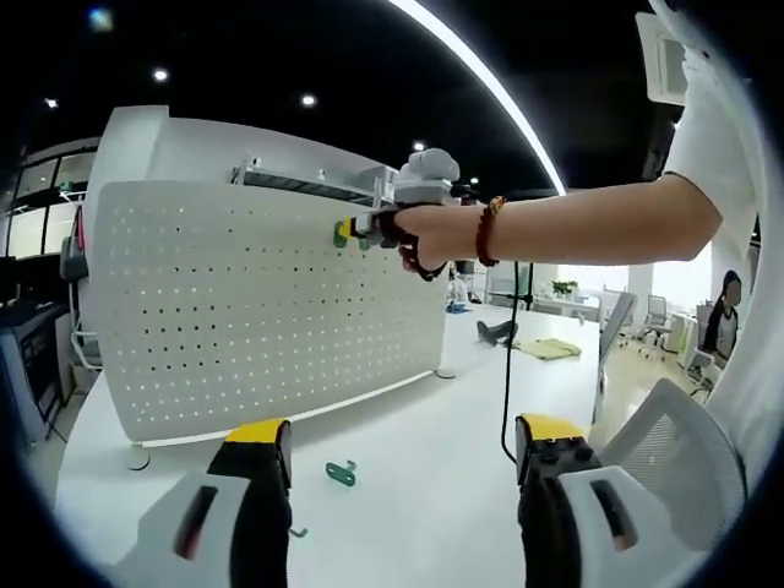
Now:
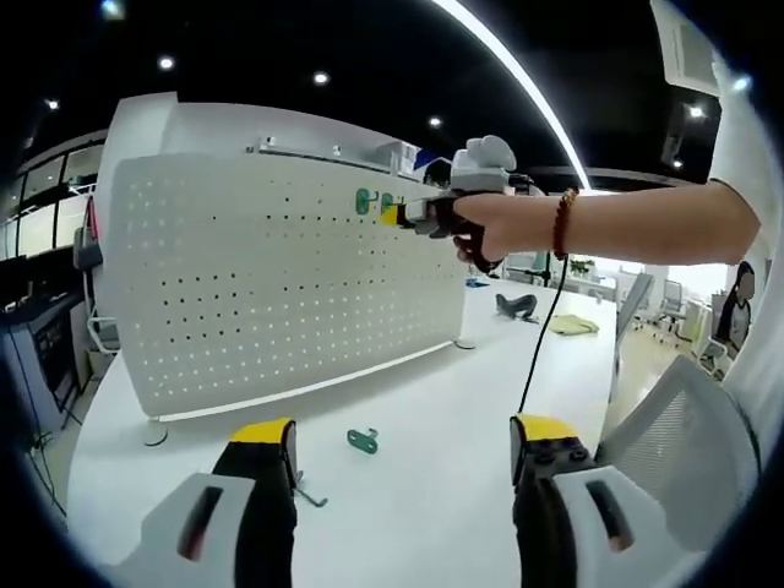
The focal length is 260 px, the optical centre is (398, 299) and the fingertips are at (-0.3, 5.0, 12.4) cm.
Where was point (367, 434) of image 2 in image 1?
[345, 467]
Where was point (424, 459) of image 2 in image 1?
[403, 491]
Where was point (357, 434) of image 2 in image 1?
[335, 466]
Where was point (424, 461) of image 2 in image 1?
[403, 493]
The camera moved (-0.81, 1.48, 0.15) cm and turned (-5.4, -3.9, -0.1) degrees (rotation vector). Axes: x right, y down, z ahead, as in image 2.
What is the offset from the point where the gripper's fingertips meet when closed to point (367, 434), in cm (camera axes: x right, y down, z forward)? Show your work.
Match in image 1: (345, 467)
Lens distortion: too large to triangulate
Depth: about 31.9 cm
Right of the camera: about -4.3 cm
Down from the camera: about 18.4 cm
Offset = (right, down, depth) - fingertips = (-4.3, 18.4, 31.9) - (-0.3, 5.0, 12.4) = (-4.0, 13.4, 19.5) cm
Between the fingers? no
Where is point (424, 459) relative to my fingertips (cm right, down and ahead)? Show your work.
Match in image 1: (403, 491)
Lens distortion: too large to triangulate
Depth: about 27.6 cm
Right of the camera: about 3.2 cm
Down from the camera: about 19.8 cm
Offset = (right, down, depth) - fingertips = (3.2, 19.8, 27.6) - (-0.3, 5.0, 12.4) = (3.5, 14.8, 15.2) cm
Between the fingers? no
